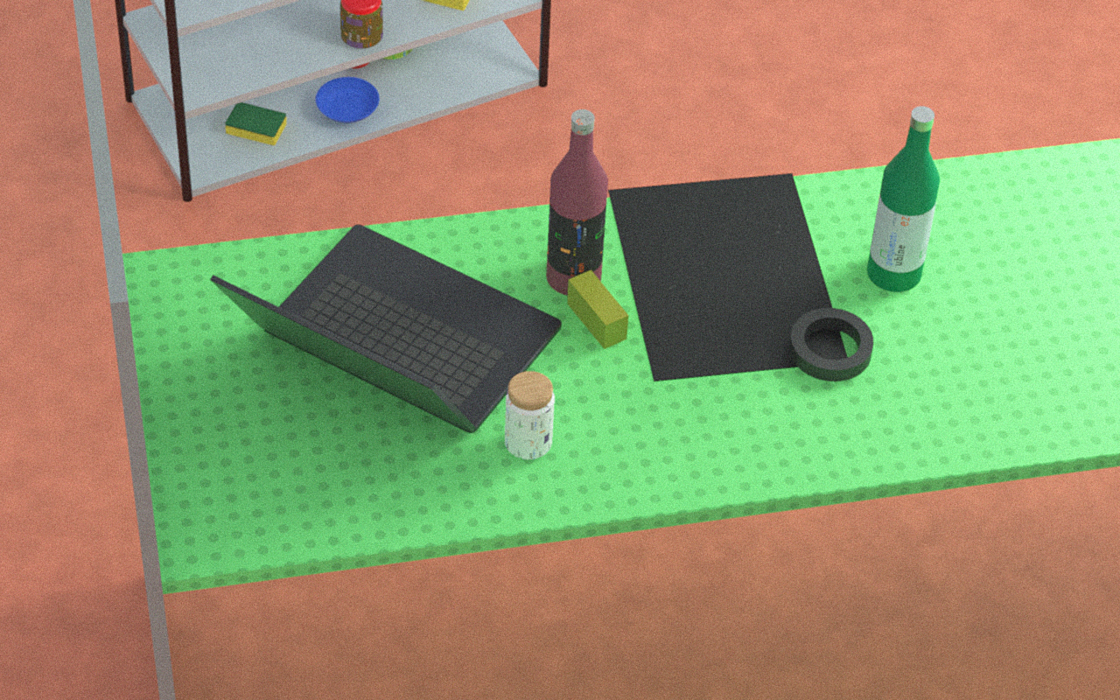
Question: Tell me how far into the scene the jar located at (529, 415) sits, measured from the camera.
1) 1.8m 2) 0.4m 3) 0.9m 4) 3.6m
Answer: 4)

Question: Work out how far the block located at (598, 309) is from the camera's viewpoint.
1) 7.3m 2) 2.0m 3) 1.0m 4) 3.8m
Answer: 4)

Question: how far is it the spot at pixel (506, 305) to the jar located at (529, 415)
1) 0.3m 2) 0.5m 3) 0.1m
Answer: 1)

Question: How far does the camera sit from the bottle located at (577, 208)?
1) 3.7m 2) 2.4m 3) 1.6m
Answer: 1)

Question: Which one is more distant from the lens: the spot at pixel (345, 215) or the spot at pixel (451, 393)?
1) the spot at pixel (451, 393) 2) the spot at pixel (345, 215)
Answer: 2)

